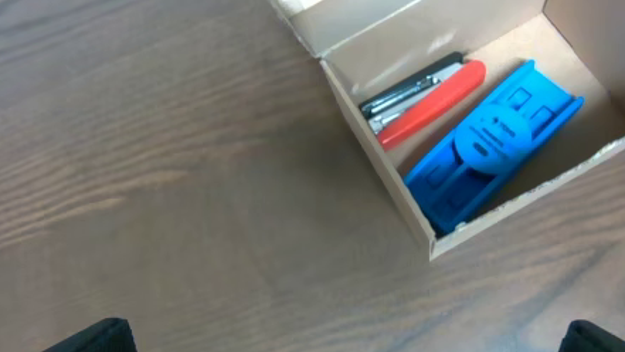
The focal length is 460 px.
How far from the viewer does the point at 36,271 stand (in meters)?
0.42

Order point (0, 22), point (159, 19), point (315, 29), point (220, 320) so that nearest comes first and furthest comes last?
point (220, 320), point (315, 29), point (159, 19), point (0, 22)

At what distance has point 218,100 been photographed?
423 millimetres

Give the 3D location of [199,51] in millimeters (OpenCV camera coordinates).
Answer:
(-106, -117, 444)

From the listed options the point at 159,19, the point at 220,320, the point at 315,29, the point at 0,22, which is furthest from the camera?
the point at 0,22

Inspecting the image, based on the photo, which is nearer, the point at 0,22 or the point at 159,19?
the point at 159,19

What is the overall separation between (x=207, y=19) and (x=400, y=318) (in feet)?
1.07

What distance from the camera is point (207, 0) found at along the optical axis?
459mm

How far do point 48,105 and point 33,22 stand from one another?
0.11 m

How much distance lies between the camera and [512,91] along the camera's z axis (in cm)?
34.2

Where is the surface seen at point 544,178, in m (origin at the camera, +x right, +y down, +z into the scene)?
(0.175, 0.002, 0.334)

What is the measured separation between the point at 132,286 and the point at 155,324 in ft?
0.13

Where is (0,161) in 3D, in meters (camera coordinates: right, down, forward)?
(-0.301, -0.014, 0.463)

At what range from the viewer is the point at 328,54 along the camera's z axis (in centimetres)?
30.0

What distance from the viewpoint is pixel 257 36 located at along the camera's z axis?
43.3cm

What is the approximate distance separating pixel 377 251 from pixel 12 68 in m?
0.42

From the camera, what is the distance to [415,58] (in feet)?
1.18

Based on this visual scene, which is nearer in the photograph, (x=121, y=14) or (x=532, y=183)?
(x=532, y=183)

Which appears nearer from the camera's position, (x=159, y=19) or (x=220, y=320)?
(x=220, y=320)

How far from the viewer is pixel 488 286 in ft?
1.06

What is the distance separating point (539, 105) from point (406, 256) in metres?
0.15

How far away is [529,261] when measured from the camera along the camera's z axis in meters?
0.32

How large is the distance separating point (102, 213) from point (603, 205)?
408 millimetres
